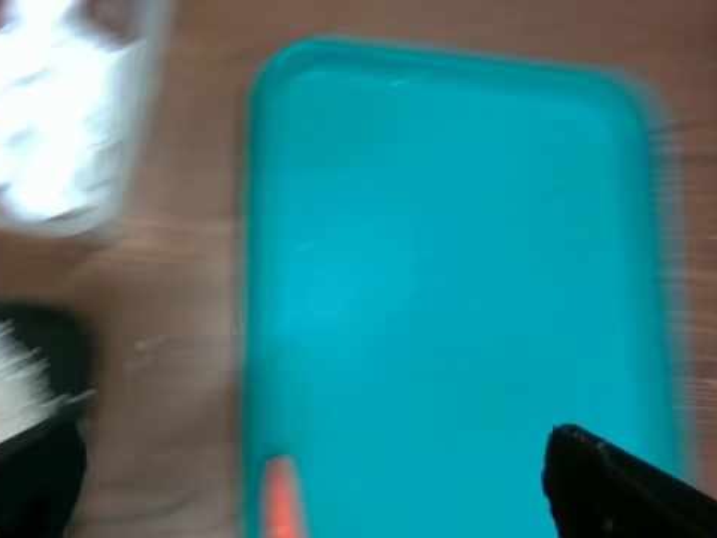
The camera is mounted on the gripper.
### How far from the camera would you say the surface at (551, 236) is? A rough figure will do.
I'd estimate 0.37 m.

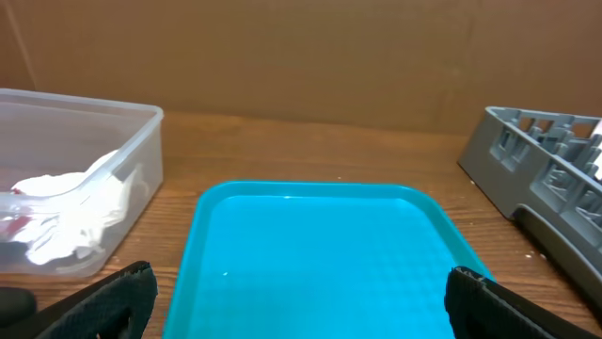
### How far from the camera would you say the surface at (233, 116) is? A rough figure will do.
I'd estimate 0.61 m.

